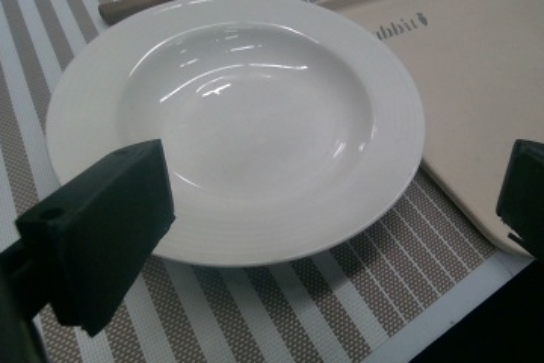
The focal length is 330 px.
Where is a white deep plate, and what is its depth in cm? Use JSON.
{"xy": [272, 94], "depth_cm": 23.1}
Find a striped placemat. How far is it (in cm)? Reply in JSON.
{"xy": [315, 309], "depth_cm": 16.3}
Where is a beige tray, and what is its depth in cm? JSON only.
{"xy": [511, 64], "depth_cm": 28.8}
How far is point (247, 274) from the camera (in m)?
0.169
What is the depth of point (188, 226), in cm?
15.0
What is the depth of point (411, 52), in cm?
28.3
